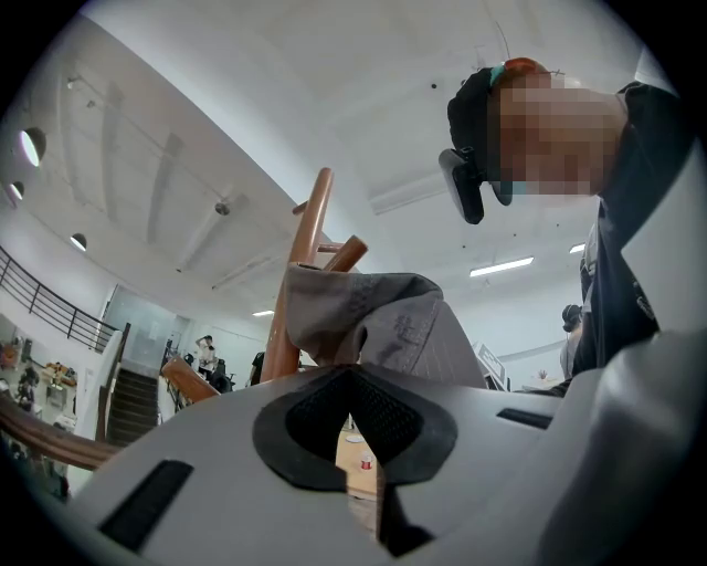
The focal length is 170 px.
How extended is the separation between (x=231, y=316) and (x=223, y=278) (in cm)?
132.3

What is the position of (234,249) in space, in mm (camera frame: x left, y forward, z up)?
(2325, 2879, 663)

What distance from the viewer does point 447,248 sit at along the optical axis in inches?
95.89

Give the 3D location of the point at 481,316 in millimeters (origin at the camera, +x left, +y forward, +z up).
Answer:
(-2597, 2824, -688)

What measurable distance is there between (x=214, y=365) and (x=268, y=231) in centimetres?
328.5

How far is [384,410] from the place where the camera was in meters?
0.069

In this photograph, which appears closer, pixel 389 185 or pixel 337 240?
pixel 337 240

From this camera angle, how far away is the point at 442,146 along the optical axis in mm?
1276

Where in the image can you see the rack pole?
(312, 243)

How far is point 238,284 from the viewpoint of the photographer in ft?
12.917

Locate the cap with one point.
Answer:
[376,322]

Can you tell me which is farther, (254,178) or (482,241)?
(482,241)

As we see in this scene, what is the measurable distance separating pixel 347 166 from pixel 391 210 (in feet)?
2.490

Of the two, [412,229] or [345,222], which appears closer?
[345,222]

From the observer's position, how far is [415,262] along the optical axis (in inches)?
109.66

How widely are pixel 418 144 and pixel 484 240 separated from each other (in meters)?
1.821

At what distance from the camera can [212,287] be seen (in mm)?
4048

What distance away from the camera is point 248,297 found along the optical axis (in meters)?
4.530

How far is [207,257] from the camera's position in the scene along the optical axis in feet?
10.046
